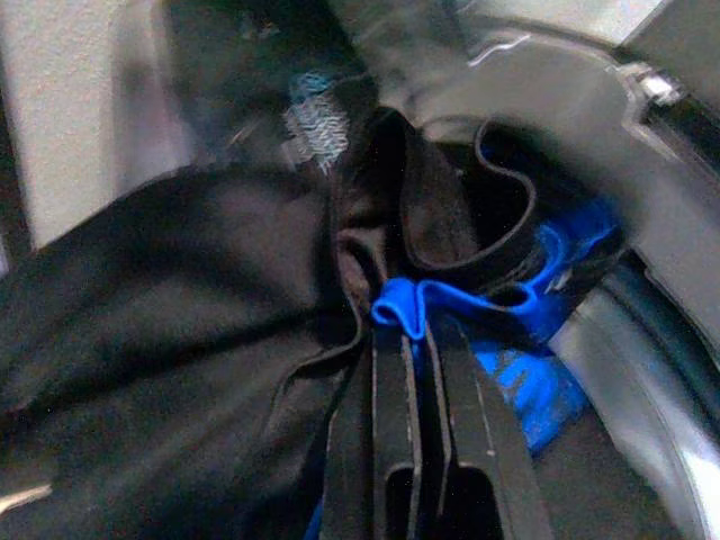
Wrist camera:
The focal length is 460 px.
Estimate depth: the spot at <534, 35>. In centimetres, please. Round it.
34
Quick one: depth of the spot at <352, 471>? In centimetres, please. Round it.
7
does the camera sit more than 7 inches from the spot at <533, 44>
yep
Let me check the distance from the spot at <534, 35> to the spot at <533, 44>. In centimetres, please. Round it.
1
